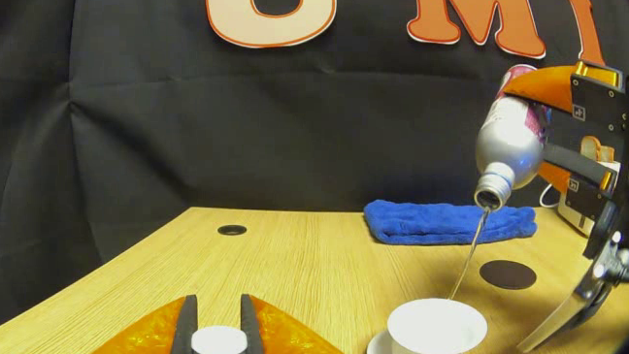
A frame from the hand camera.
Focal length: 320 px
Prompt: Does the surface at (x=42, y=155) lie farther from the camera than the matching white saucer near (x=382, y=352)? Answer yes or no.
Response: Yes.

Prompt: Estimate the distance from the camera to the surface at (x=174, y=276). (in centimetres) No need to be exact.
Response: 38 centimetres.

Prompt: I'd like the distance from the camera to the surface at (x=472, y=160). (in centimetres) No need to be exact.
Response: 66 centimetres.

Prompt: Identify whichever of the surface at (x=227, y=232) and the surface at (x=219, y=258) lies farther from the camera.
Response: The surface at (x=227, y=232).

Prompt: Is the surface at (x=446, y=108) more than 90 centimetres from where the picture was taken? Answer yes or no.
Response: No.

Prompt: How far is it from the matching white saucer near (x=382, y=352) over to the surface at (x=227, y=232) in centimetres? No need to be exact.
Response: 41 centimetres.

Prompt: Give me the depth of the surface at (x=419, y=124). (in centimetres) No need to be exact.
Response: 64 centimetres.

